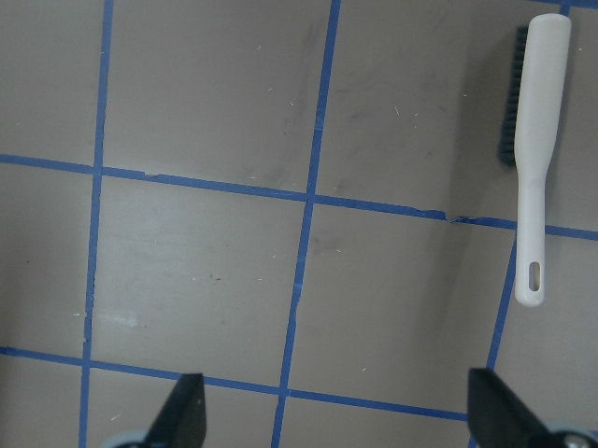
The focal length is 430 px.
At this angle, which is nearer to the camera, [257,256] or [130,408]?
[257,256]

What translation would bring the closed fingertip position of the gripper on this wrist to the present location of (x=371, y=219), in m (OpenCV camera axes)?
(0.068, -0.064, 0.329)

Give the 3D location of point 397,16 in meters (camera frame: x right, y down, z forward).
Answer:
(0.102, -0.219, 0.453)

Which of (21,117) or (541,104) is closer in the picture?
(541,104)

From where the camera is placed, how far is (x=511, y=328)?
503 mm

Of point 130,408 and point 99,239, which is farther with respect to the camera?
point 130,408

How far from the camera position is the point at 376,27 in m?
0.456

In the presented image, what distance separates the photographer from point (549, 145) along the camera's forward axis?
421 millimetres

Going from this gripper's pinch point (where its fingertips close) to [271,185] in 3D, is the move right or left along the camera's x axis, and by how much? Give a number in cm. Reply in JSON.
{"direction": "left", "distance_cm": 4.5}

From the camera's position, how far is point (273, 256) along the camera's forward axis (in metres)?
0.501

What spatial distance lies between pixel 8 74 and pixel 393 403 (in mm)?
584

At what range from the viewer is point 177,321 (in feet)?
1.704

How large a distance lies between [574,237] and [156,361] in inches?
19.98

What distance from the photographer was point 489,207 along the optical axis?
1.580ft

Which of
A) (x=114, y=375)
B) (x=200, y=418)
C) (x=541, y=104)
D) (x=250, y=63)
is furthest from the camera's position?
(x=114, y=375)

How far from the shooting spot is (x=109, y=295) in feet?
1.698

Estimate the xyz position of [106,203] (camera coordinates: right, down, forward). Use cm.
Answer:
(-22.3, -2.5, 49.9)

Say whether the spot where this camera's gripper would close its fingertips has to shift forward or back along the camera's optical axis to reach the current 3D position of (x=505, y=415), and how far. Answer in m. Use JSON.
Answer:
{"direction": "back", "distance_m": 0.042}

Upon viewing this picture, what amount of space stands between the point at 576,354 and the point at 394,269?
238 mm

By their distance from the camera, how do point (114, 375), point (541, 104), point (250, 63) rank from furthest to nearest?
point (114, 375) → point (250, 63) → point (541, 104)

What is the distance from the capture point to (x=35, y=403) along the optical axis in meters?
0.546

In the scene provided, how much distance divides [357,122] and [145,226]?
26.8 centimetres

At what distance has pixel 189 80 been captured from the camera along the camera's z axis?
0.472m

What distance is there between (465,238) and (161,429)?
0.439 m

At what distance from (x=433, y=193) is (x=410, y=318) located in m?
0.148

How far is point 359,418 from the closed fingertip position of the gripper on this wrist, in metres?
0.415

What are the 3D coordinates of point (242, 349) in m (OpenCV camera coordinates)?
(-0.070, 0.149, 0.522)
